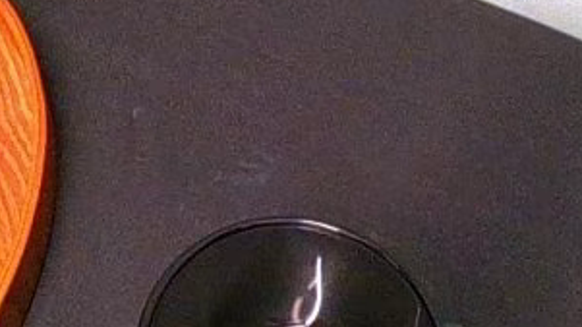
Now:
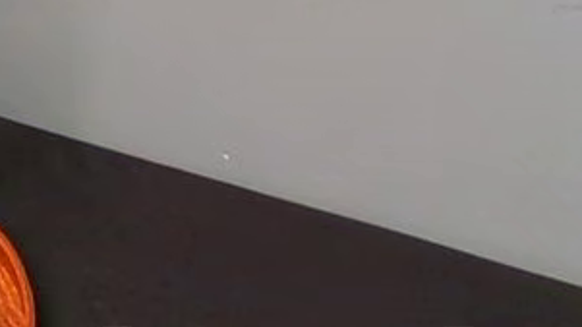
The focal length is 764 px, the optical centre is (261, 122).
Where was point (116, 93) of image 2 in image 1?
out of view
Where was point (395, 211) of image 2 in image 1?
out of view
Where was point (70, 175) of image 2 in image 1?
out of view
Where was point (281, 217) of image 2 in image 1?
out of view
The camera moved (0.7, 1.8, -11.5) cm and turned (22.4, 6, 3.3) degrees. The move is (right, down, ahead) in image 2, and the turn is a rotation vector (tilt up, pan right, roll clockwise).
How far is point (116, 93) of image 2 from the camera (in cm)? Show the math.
Match in image 1: out of view, so can't triangulate
Depth ≈ 50.7 cm
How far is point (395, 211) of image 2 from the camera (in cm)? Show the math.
Match in image 1: out of view, so can't triangulate
Depth ≈ 44.1 cm
